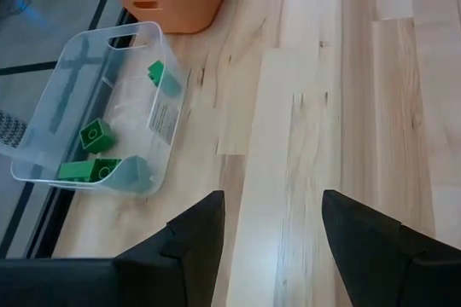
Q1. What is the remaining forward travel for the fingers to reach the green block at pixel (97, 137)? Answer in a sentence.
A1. The forward offset of the green block at pixel (97, 137) from the gripper's fingertips along the tool axis is 0.241 m.

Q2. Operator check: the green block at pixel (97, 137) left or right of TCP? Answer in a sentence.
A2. Aligning the TCP with the green block at pixel (97, 137) requires a shift to the left.

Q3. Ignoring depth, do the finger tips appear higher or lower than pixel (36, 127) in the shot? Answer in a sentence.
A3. In the shot, the finger tips appear lower than pixel (36, 127).

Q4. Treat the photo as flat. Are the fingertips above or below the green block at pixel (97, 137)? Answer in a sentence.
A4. The fingertips appear below the green block at pixel (97, 137) in the photo.

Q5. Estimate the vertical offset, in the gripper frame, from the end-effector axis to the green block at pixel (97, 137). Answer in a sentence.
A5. For the arm to point straight at the green block at pixel (97, 137), its up/down shift in the gripper frame is 0.042 m down.

